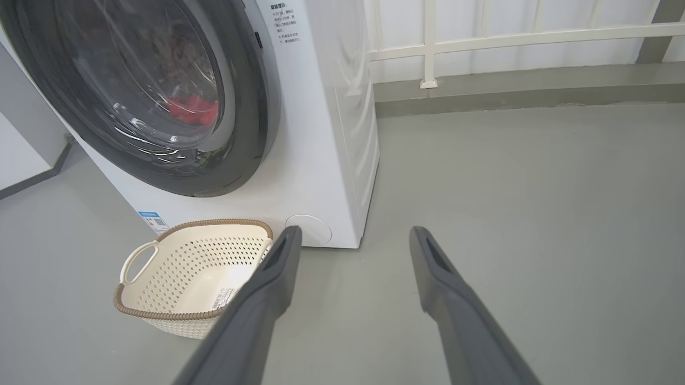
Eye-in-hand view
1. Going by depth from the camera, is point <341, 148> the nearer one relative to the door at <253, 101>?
No.
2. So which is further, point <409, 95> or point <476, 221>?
Point <409, 95>.
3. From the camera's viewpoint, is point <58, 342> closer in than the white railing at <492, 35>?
Yes.
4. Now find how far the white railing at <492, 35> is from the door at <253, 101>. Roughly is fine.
Approximately 101cm.
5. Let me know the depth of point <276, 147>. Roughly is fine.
Approximately 46cm.
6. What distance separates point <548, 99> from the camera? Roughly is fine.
Approximately 91cm.
